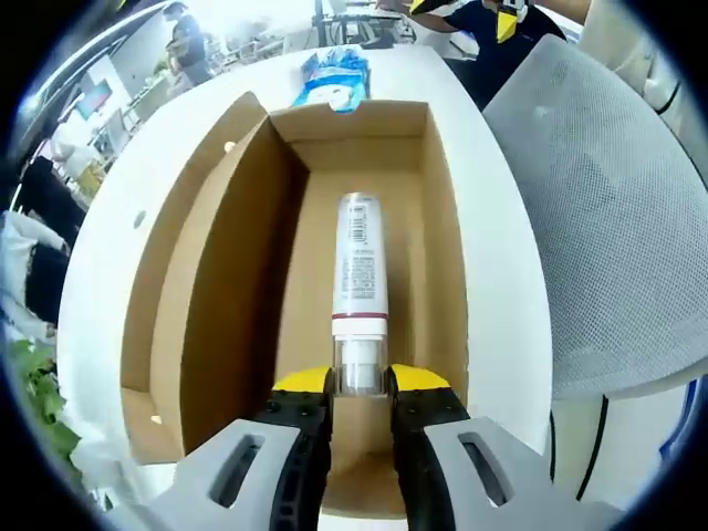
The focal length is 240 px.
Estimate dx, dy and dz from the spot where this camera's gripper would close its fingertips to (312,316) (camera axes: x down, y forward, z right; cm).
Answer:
(-0.5, 6.7, -3.9)

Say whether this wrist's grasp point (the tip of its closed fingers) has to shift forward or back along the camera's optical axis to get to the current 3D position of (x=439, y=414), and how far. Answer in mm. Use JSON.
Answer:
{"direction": "back", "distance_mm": 61}

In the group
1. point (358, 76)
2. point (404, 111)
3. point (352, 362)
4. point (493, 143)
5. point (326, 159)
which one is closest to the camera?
point (352, 362)

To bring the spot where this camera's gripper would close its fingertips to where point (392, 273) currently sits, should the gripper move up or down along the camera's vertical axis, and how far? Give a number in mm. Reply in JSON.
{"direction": "up", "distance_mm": 41}

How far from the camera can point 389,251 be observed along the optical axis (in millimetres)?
211

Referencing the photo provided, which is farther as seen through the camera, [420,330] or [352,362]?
[420,330]

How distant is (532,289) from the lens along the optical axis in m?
0.188

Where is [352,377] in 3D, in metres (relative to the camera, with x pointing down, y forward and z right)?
(0.055, 0.102, -0.005)

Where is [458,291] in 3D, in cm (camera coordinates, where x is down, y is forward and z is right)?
(1.5, 11.4, 5.1)

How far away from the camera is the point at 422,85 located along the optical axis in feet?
1.138

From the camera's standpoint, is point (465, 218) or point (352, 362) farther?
point (465, 218)

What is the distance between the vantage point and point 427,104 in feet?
0.543

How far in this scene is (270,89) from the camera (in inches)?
15.35

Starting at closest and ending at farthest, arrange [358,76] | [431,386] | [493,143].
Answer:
1. [431,386]
2. [493,143]
3. [358,76]

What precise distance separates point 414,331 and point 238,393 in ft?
0.491

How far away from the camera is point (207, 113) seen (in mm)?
392

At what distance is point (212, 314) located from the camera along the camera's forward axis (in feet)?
0.424

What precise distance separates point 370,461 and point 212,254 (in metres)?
0.196

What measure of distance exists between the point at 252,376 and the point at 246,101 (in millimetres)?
258

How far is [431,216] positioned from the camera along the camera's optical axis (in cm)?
18.5

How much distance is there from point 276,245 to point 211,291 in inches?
3.61

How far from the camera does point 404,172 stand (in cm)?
24.7

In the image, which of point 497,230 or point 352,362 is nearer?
point 352,362

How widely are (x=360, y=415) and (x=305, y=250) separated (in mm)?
154

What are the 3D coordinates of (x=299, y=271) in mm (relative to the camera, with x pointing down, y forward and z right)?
(8, 209, -57)

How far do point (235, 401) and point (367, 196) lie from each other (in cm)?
17.5

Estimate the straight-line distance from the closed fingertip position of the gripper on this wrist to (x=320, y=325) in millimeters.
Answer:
72
